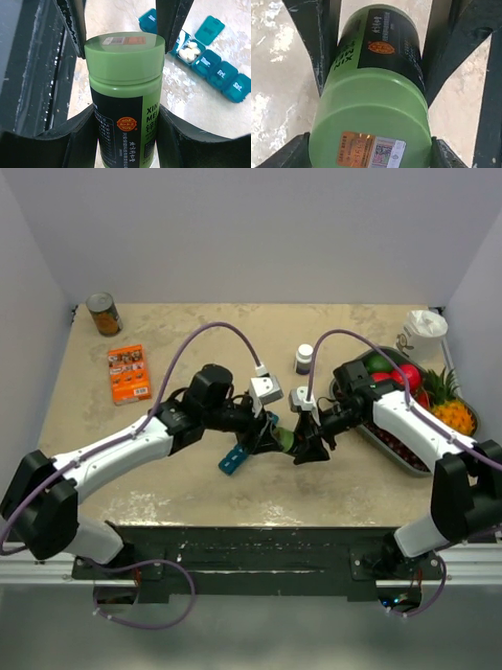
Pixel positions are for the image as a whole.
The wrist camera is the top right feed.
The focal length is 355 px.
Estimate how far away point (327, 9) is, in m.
0.15
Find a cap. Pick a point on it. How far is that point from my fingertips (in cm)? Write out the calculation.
Where the fingertips would meet: pixel (370, 147), depth ≈ 14.8 cm
Cap: pixel (366, 127), depth ≈ 13.4 cm
Ahead = object depth − fingertip depth = 13.4 − 14.8 = -1.4 cm
Right of the fingertips ≈ -0.1 cm
Down from the fingertips ≈ -1.0 cm
Total distance = √(ahead² + right² + down²) = √((-1.4)² + (-0.1)² + (-1.0)²) = 1.7 cm
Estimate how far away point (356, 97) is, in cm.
13.3
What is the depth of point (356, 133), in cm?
13.5
